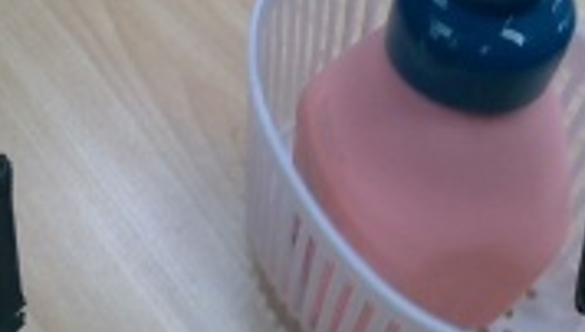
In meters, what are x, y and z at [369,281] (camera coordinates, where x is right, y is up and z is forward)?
(0.016, -0.025, 0.157)

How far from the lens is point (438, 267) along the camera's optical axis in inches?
7.17

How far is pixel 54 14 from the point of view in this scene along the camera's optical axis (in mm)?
319

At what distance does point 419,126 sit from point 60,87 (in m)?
0.187

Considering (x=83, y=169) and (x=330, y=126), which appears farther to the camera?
(x=83, y=169)

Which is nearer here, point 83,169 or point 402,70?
point 402,70

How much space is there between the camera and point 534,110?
162 millimetres

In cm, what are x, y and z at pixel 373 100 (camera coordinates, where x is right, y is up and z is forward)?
(1.8, 1.5, 16.9)

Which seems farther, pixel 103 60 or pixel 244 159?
pixel 103 60

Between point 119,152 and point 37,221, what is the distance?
1.64 inches

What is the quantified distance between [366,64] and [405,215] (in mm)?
37

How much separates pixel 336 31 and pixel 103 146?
107 mm

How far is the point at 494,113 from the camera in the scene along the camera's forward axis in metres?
0.157

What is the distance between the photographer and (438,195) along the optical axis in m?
0.170

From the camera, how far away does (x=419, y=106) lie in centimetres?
16.0

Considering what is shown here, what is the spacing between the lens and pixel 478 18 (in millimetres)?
145

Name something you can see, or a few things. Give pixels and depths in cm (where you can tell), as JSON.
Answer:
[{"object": "pink bottle", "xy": [419, 189], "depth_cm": 17.0}, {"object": "basket", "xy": [313, 54]}]

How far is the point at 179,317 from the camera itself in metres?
0.247
